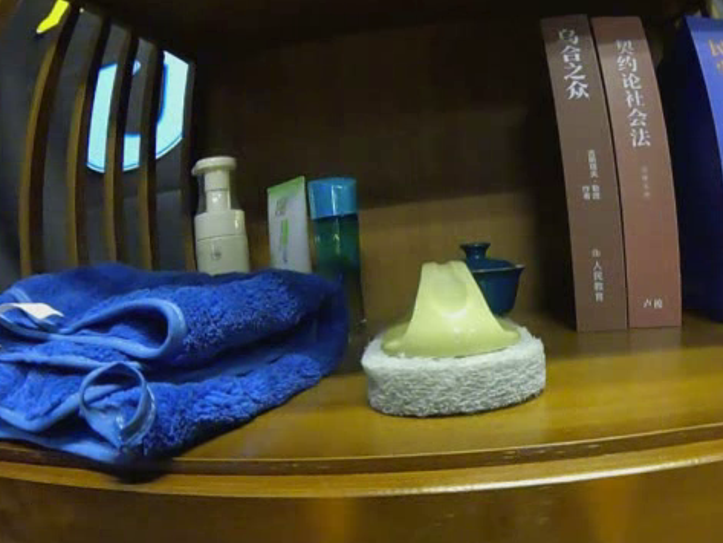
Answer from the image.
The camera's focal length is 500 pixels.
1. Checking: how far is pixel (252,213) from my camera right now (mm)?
Roughly 527 millimeters from the viewpoint.
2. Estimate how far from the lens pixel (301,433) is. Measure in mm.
Roughly 168 millimeters from the viewpoint.
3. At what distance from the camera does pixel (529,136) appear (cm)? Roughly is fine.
46 centimeters from the camera.
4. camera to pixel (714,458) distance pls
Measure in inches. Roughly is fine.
4 inches from the camera.
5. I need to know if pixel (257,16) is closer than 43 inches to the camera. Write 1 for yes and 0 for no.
1
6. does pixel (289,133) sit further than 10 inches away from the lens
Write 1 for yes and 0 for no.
1
